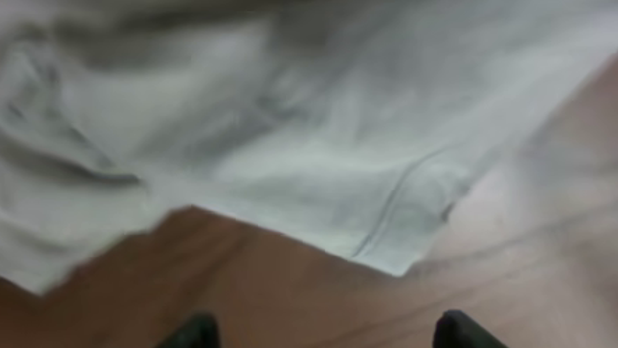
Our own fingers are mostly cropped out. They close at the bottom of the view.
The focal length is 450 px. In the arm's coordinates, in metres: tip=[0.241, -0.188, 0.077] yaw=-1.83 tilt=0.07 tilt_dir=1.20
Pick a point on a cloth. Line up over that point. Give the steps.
Cloth: at (311, 116)
Going straight down, the gripper lands at: (341, 167)
Gap right in the image ≈ -0.010 m
Gap up in the image ≈ 0.020 m
Image right, in the arm's axes = (cos(yaw), sin(yaw)) = (cos(-1.83), sin(-1.83)) = (-0.256, -0.967)
Image up, in the arm's axes = (-sin(yaw), cos(yaw)) = (0.967, -0.256)
Move = gap right × image right + gap up × image up = -0.010 × (-0.256, -0.967) + 0.020 × (0.967, -0.256) = (0.022, 0.005) m
New position = tip + move = (0.241, -0.188) + (0.022, 0.005) = (0.263, -0.183) m
Length of the move = √(0.022² + 0.005²) = 0.023 m
Lined up already (within 0.02 m)? 0.023 ≥ 0.02, so no
